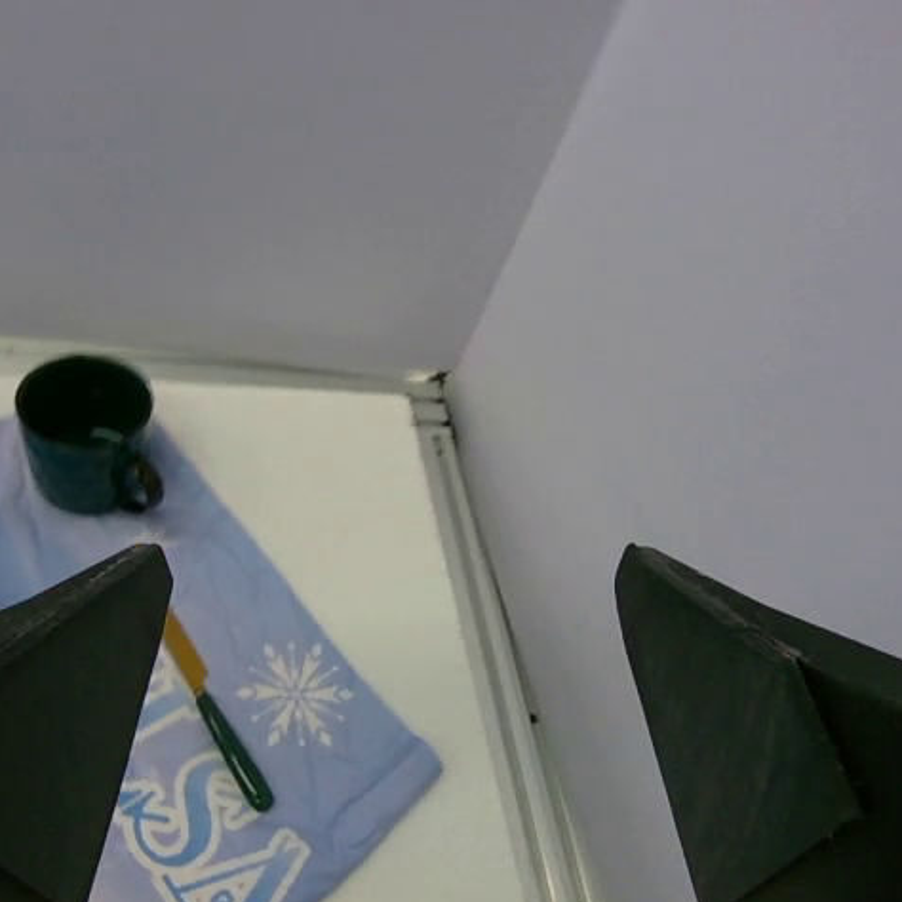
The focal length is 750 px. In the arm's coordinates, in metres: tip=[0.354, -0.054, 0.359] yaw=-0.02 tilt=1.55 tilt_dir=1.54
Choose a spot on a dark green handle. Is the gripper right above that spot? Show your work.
Dark green handle: at (244, 769)
Going straight down, the gripper lands at: (225, 886)
Offset right in the picture ≈ 0.002 m
Offset up in the picture ≈ 0.062 m
Picture right, in the arm's axes = (cos(yaw), sin(yaw)) = (cos(-0.02), sin(-0.02)) = (1.000, -0.020)
Picture up, in the arm's axes = (-sin(yaw), cos(yaw)) = (0.020, 1.000)
Move = offset right × picture right + offset up × picture up = 0.002 × (1.000, -0.020) + 0.062 × (0.020, 1.000) = (0.003, 0.062) m
Goal = tip + move = (0.354, -0.054) + (0.003, 0.062) = (0.357, 0.008) m
Length of the move = √(0.003² + 0.062²) = 0.062 m
Lined up (within 0.02 m)? 0.062 ≥ 0.02, so no
